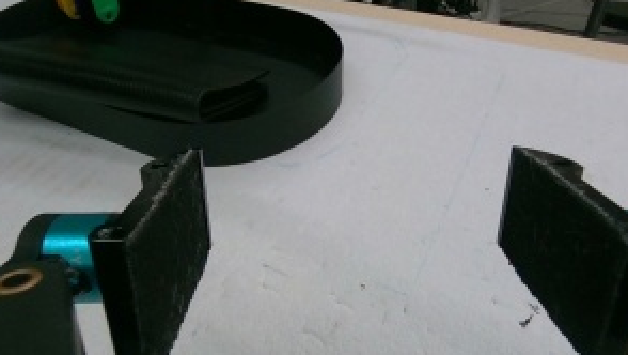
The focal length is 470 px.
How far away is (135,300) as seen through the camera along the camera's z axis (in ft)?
0.250

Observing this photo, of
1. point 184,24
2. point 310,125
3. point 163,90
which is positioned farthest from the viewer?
point 184,24

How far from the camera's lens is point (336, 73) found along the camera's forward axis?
28.2 cm

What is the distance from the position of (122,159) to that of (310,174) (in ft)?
0.372

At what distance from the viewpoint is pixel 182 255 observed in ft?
0.318

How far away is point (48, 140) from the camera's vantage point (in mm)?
296

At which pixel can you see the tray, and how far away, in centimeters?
[293,110], 26.0 centimeters

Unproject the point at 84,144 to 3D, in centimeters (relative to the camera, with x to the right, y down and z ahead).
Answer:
(-14.3, -2.0, 29.1)

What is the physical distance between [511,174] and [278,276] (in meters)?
0.122

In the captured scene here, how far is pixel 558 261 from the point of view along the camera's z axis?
0.091 m

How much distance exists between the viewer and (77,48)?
0.392m

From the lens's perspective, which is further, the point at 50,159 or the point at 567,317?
the point at 50,159

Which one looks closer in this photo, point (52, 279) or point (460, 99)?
point (52, 279)

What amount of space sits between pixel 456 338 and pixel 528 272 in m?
0.088

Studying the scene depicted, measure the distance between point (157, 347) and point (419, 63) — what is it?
30.4cm

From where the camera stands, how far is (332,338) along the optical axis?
0.594 ft

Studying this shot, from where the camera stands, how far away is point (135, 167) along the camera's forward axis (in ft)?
0.884

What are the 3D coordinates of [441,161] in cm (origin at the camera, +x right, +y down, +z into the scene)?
(7.1, -0.9, 26.0)
